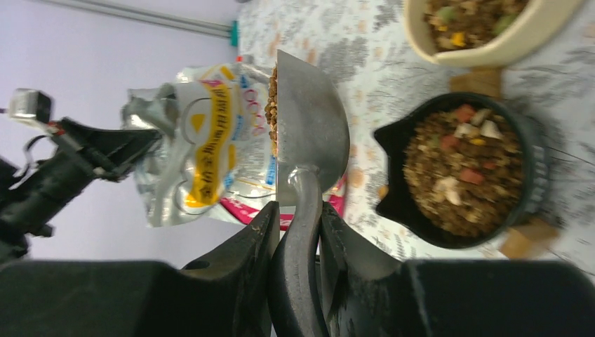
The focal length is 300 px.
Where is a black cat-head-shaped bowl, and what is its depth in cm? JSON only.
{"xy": [397, 207], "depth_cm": 29.0}
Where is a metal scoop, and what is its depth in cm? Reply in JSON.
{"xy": [313, 136], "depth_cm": 15.1}
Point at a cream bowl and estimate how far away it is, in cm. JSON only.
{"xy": [525, 38], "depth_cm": 20.6}
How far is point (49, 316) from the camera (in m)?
0.031
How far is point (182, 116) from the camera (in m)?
0.294
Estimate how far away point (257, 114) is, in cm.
40.3
